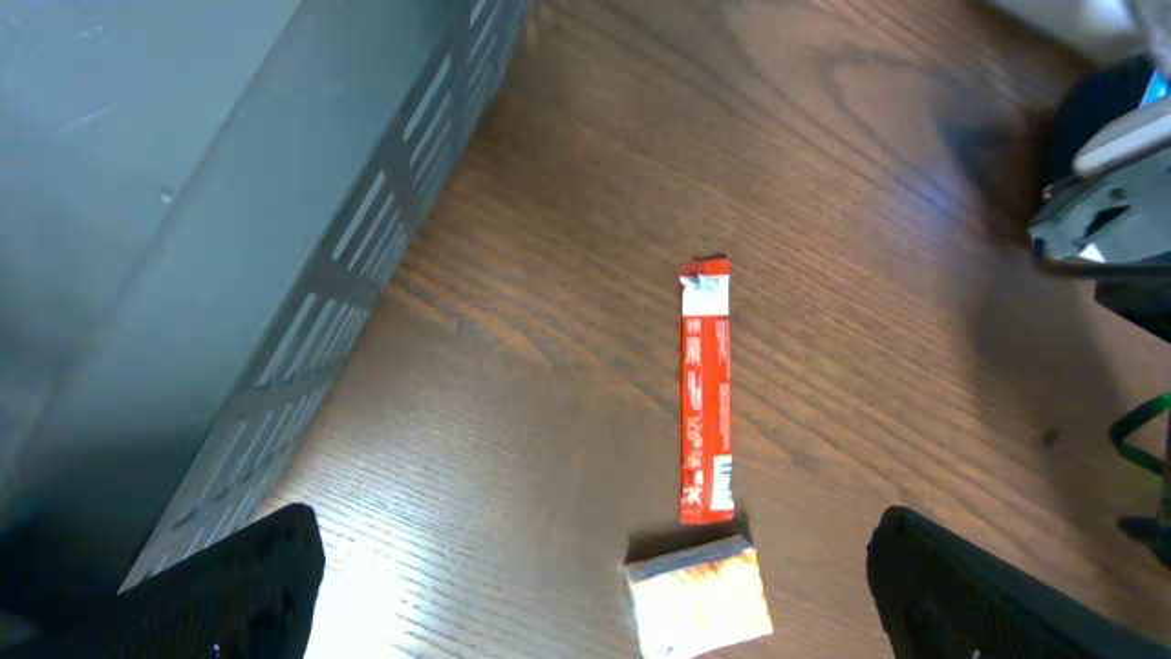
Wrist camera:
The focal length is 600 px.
Edge to edge, the red stick packet spans 0.028 m.
The true length of the red stick packet, not its pixel size, is 0.157 m.
